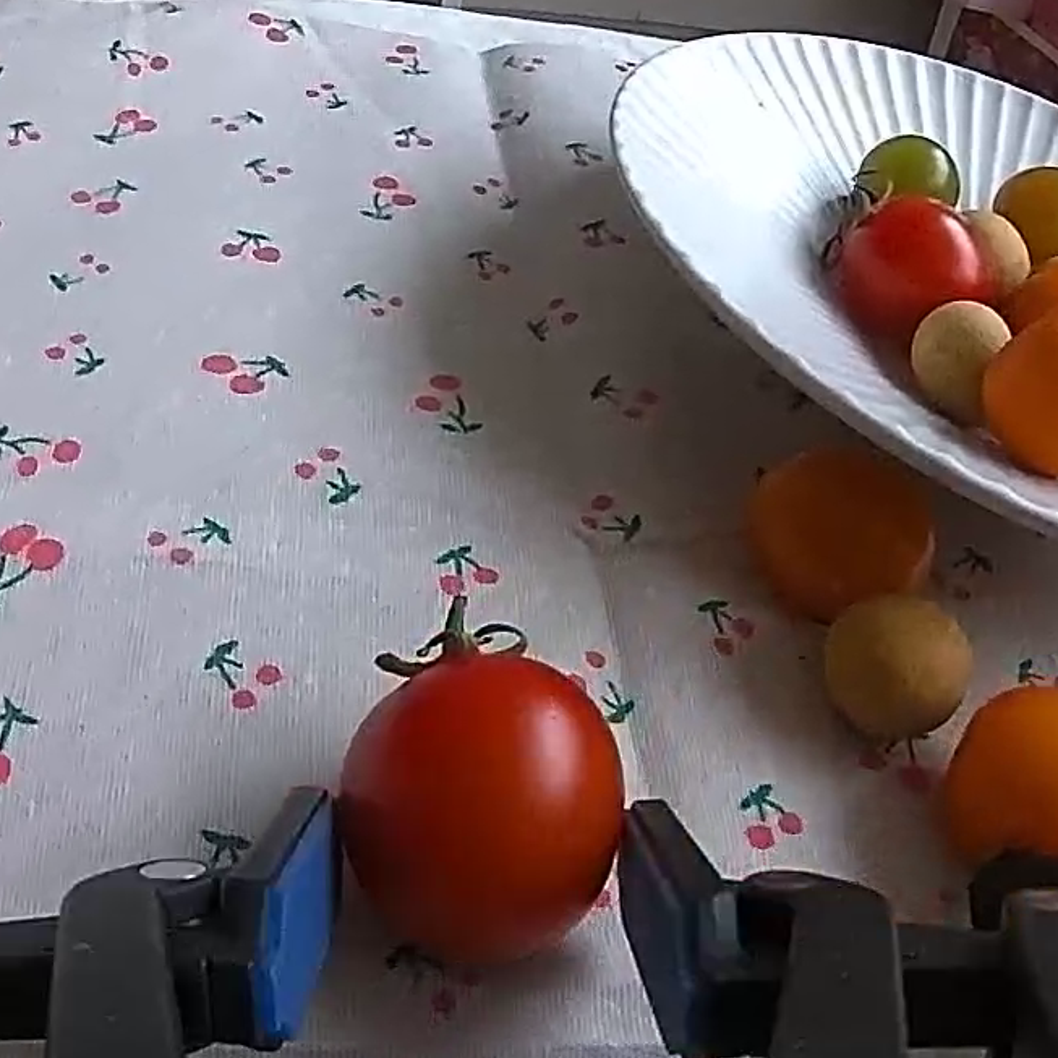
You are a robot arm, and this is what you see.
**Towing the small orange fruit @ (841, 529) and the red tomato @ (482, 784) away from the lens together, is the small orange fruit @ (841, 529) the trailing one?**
no

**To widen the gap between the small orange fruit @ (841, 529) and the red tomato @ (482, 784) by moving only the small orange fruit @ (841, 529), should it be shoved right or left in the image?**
right

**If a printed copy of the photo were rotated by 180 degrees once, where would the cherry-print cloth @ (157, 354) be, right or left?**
right

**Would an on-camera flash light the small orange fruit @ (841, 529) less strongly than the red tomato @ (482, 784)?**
yes

